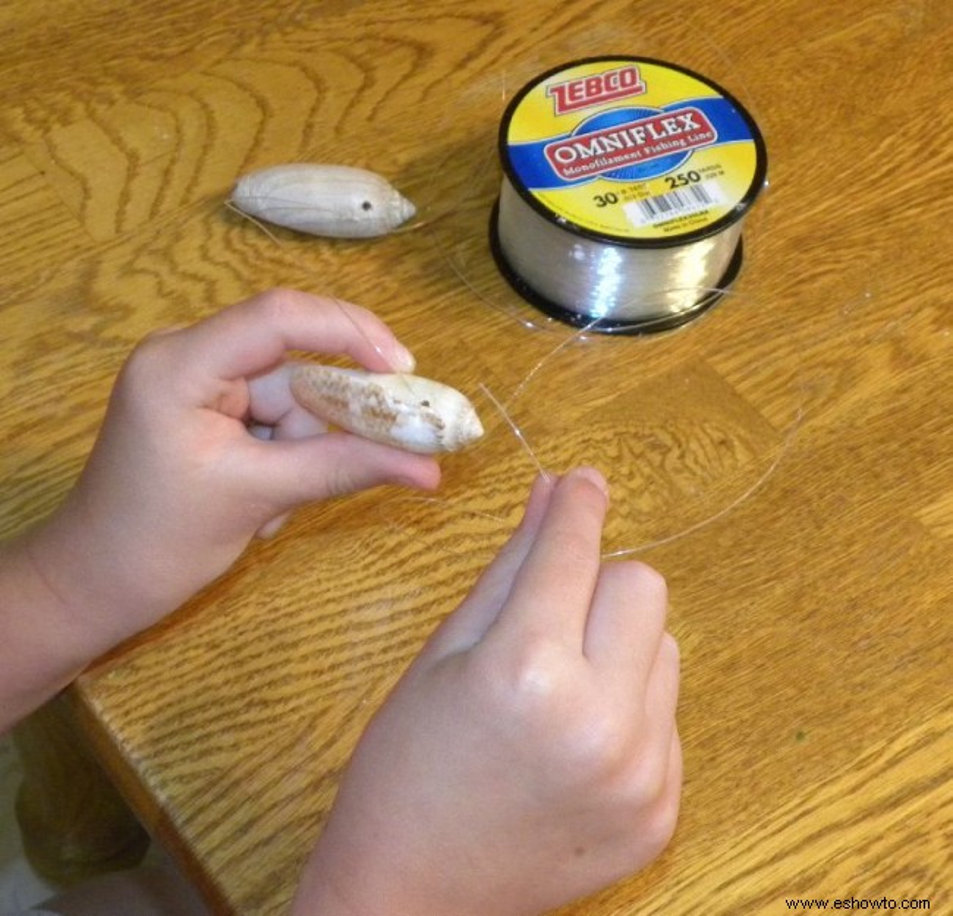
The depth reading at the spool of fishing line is 55.2 centimetres.
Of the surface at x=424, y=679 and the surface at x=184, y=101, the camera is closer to the surface at x=424, y=679.
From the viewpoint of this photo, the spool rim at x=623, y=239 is 53.8 centimetres away.
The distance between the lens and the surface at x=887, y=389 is 54.1 centimetres.
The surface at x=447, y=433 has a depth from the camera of 47.8 centimetres.
